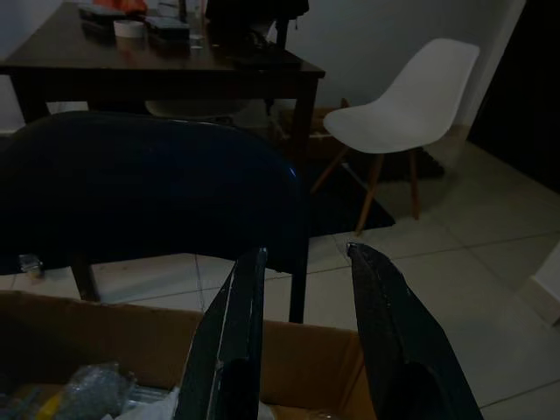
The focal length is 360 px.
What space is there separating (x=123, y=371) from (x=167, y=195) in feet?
0.727

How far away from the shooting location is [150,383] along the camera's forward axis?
0.452m

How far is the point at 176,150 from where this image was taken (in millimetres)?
452

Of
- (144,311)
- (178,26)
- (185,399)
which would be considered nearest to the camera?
(185,399)

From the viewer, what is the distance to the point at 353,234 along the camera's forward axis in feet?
4.657

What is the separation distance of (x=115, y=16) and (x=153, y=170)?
81.0 centimetres

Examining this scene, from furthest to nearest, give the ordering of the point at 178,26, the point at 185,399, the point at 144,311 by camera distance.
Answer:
the point at 178,26
the point at 144,311
the point at 185,399

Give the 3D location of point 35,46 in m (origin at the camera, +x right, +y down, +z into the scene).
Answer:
(-0.560, -0.367, 0.816)

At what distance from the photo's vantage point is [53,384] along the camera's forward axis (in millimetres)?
439

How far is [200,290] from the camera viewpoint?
3.679 ft

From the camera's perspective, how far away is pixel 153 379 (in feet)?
1.467

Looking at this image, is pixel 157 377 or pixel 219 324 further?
pixel 157 377

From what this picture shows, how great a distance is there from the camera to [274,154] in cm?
46.4

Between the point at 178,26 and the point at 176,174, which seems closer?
the point at 176,174

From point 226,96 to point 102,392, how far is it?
25.69 inches

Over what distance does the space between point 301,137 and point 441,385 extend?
3.079 ft

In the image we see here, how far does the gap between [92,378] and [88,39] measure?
0.846m

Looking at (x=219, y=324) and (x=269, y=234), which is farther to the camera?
(x=269, y=234)

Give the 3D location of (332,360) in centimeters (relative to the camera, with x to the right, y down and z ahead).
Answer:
(6.1, 17.9, 41.6)

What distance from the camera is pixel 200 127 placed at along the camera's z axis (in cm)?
45.4

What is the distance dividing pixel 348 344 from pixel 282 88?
0.662 m

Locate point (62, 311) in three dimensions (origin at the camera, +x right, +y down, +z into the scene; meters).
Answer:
(-0.243, 0.117, 0.398)

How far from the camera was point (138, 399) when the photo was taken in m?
0.429
